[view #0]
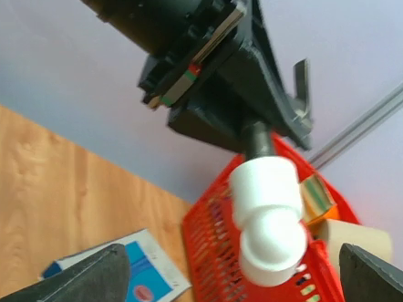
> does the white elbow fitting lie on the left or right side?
right
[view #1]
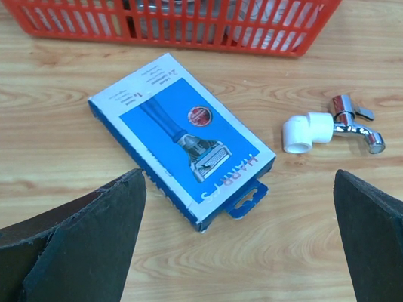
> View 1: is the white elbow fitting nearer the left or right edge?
right
